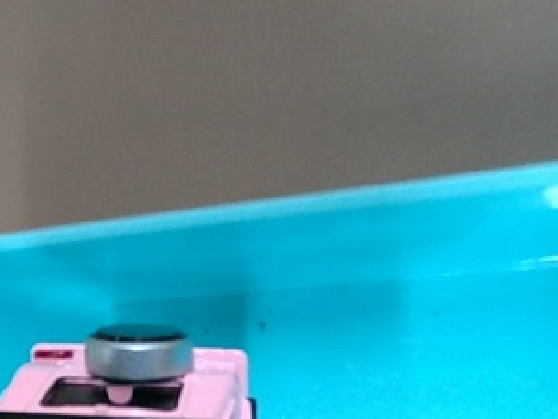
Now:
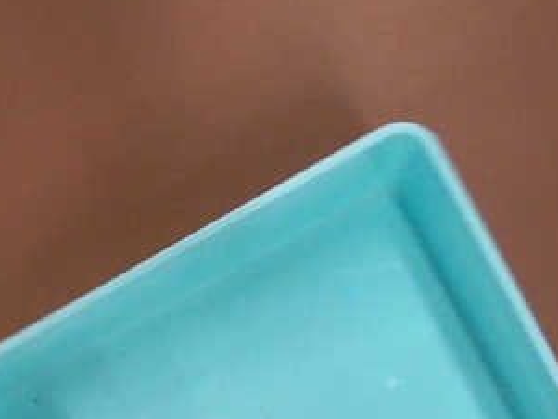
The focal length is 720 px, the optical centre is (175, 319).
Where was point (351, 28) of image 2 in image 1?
out of view
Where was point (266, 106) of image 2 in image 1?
out of view
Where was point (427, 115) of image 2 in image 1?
out of view
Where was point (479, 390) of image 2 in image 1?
out of view
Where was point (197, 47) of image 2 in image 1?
out of view
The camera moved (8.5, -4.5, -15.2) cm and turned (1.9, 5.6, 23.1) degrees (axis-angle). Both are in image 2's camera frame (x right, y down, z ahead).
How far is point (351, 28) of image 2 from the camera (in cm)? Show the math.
Same point in image 1: out of view, so can't triangulate
Estimated depth ~ 36.7 cm
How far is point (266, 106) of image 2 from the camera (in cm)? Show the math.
Same point in image 1: out of view, so can't triangulate
Estimated depth ~ 37.9 cm
